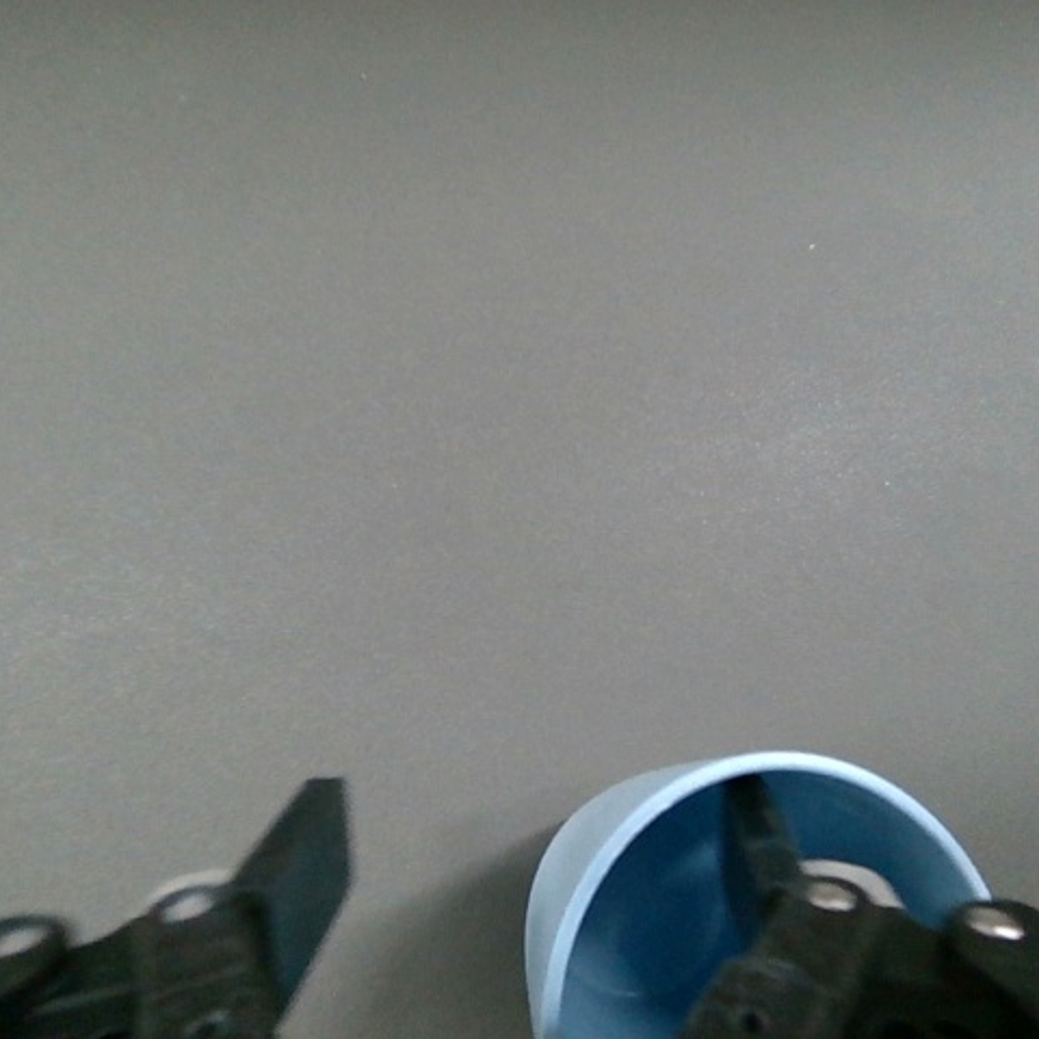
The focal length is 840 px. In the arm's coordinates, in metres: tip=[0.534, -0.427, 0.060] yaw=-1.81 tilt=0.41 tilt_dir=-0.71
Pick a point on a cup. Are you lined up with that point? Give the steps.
Cup: at (637, 912)
Going straight down, the gripper lands at: (505, 825)
Offset right in the picture ≈ 0.034 m
Offset up in the picture ≈ -0.023 m
Picture right, in the arm's axes = (cos(yaw), sin(yaw)) = (cos(-1.81), sin(-1.81)) = (-0.237, -0.972)
Picture up, in the arm's axes = (-sin(yaw), cos(yaw)) = (0.972, -0.237)
Move = offset right · picture right + offset up · picture up = 0.034 · (-0.237, -0.972) + (-0.023) · (0.972, -0.237) = (-0.030, -0.028) m
Goal = tip + move = (0.534, -0.427) + (-0.030, -0.028) = (0.504, -0.455) m
Length of the move = √((-0.030)² + (-0.028)²) = 0.041 m
Lined up (within 0.02 m)? 0.041 ≥ 0.02, so no
